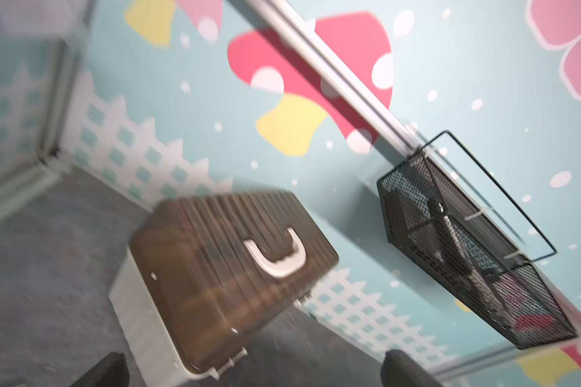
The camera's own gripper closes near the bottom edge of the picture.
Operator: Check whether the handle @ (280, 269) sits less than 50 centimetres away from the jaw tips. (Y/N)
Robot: Y
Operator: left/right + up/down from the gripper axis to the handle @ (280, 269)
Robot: 3.4 centimetres to the right / 12.4 centimetres down
